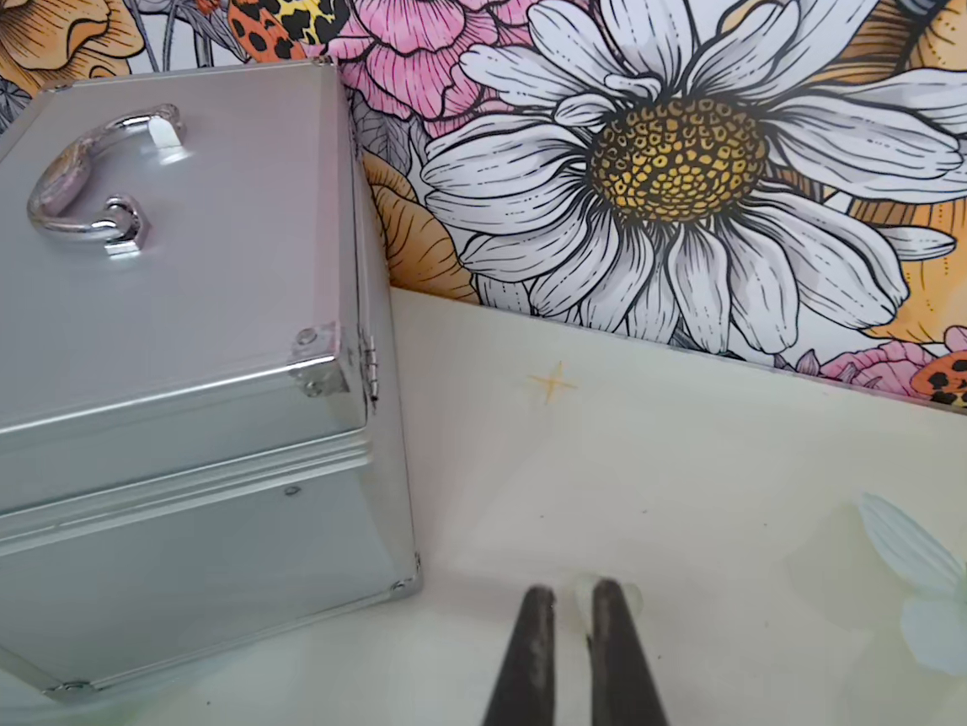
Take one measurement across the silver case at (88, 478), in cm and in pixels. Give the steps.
Actual span ≈ 27.1 cm
Opposite edges: (46, 94), (111, 687)
Apparent span = sqrt((111 - 46)^2 + (687 - 94)^2) = 597 px
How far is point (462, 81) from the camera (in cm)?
33.9
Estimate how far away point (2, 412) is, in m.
0.161
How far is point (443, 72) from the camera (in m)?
0.338
